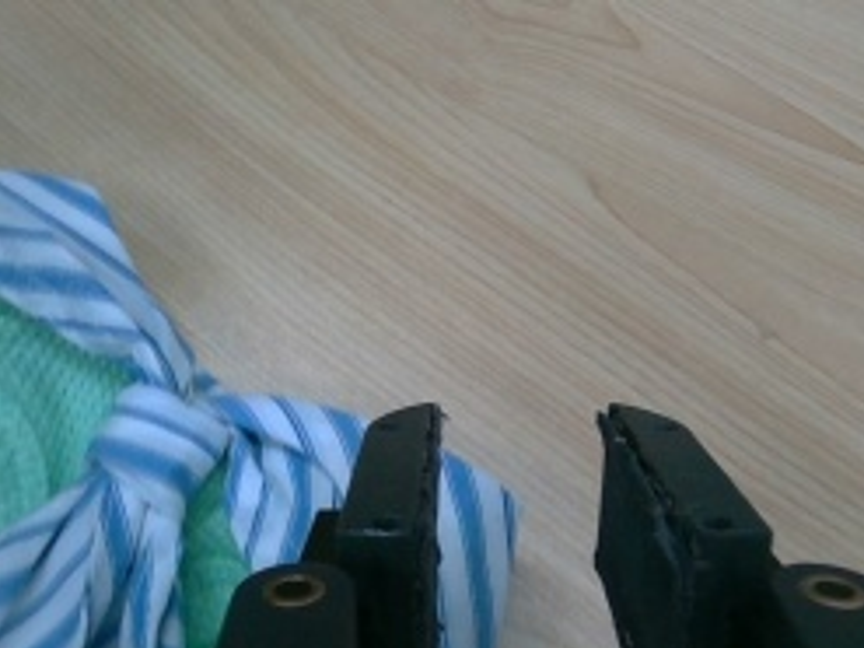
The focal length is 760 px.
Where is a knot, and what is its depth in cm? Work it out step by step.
Location: (162, 443)
Opposite edges: (112, 413), (207, 472)
Size in pixels = sqrt((207 - 112)^2 + (472 - 413)^2) = 112 px
Actual size ≈ 2.1 cm
Depth = focal length * actual size / size in pixels = 760 * 2.1 / 112 = 14.2 cm
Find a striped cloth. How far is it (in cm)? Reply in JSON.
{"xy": [54, 614], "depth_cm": 11.3}
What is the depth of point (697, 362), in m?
0.171
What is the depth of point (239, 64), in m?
0.210
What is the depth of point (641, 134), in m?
0.199
